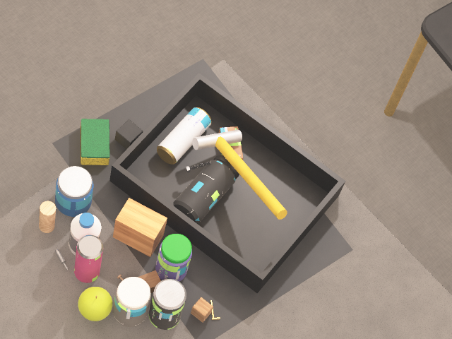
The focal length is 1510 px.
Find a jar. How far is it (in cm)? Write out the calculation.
Position in the image: (73, 191)
Edges: (56, 191), (92, 191)
Span in pixels = 92 - 56 = 36 px
True span ≈ 7.6 cm
Depth = focal length · true span / span in pixels = 1510 · 7.6 / 36 = 318.8 cm
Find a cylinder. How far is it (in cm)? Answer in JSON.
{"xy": [47, 217], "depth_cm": 309.3}
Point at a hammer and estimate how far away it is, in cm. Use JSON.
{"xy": [240, 166], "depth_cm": 316.6}
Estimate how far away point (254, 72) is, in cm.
426.0
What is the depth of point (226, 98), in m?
3.28
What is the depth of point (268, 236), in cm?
322.4
